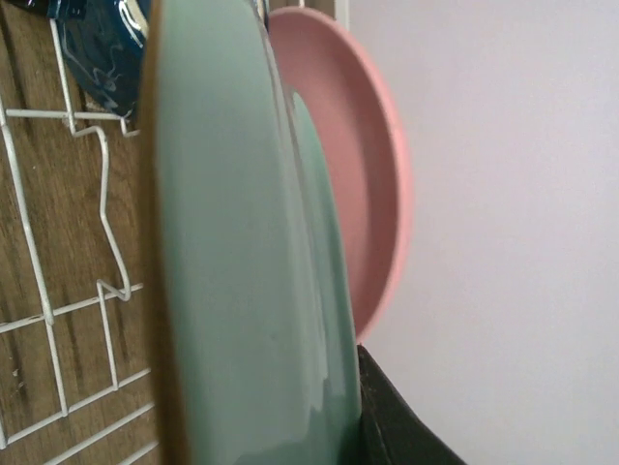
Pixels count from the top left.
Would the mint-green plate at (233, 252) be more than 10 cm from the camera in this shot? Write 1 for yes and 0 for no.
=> 0
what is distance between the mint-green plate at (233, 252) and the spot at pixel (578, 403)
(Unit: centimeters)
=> around 49.7 cm
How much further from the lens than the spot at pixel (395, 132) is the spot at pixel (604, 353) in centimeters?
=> around 23.1 cm
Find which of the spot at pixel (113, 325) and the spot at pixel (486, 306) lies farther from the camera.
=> the spot at pixel (486, 306)
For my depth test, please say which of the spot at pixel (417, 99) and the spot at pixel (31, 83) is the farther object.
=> the spot at pixel (417, 99)
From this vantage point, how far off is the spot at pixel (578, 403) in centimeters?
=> around 40.4 cm
